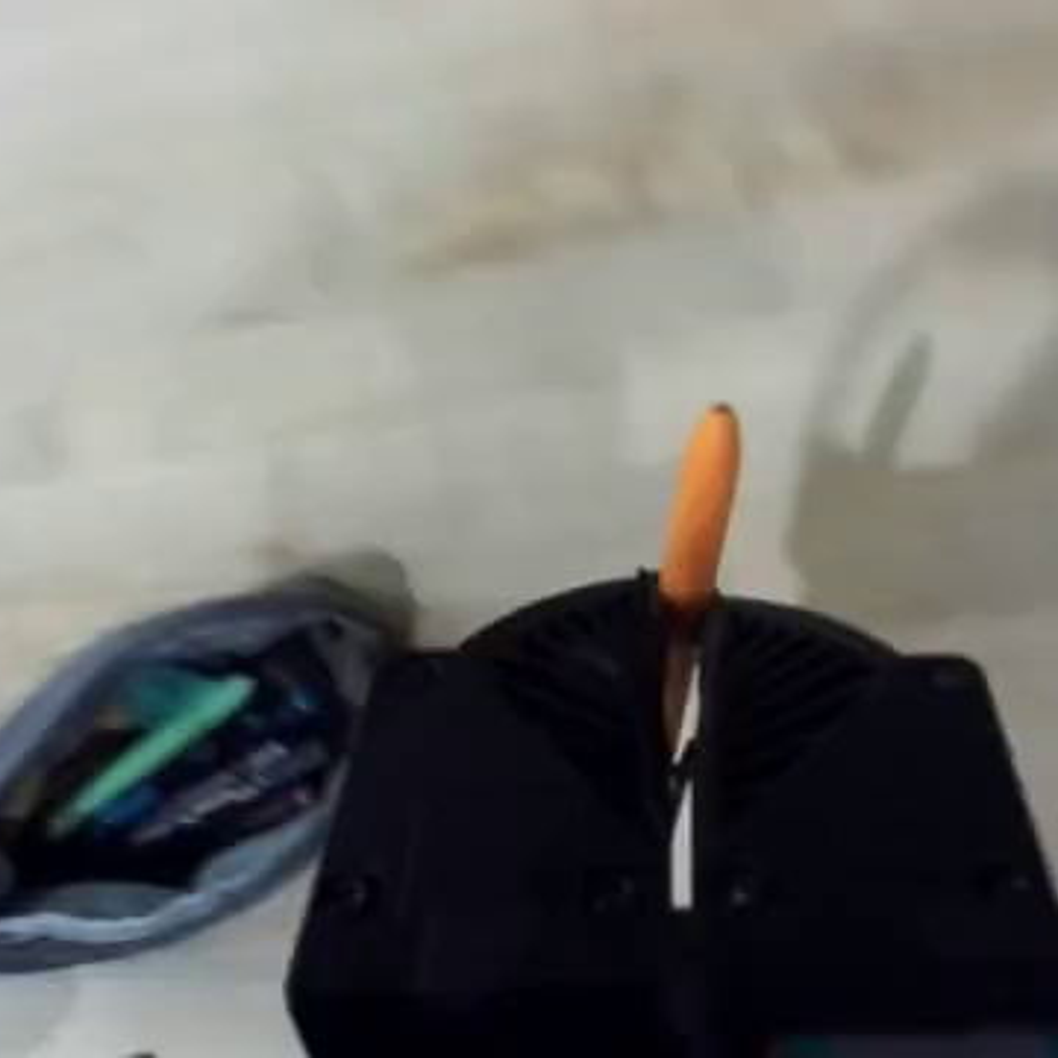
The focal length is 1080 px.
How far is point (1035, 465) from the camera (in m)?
0.333
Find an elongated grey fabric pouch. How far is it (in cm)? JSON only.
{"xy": [92, 921], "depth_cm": 32.7}
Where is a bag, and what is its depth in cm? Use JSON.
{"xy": [133, 809], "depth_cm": 38.2}
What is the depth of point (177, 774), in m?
0.381
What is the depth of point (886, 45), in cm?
32.7
